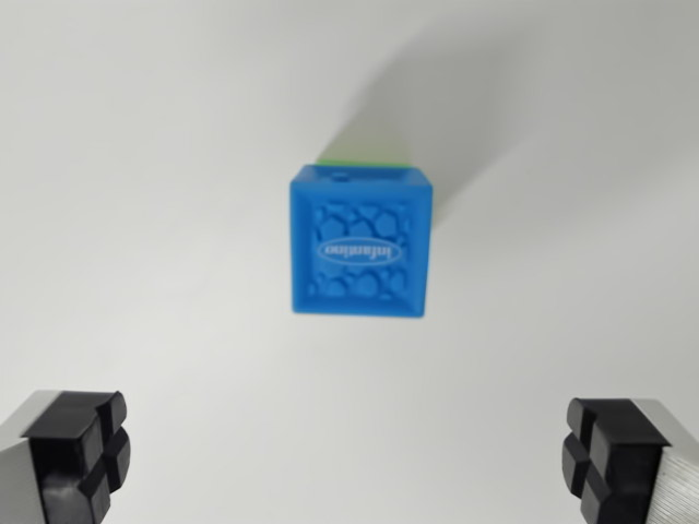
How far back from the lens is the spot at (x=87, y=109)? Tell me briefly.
The camera is 29.6cm from the spot at (x=87, y=109).
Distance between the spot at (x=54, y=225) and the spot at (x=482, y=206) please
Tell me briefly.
It's about 24.2cm.
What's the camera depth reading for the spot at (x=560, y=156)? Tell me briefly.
Depth: 30.1cm.
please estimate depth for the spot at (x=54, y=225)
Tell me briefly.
Approximately 31.6cm.
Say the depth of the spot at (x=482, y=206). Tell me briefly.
Depth: 31.0cm.
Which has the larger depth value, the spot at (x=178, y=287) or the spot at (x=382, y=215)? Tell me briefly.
The spot at (x=178, y=287) is deeper.
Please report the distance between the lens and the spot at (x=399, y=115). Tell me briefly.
Maybe 29.5cm.
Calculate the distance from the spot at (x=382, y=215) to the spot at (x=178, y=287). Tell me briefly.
Looks like 16.6cm.
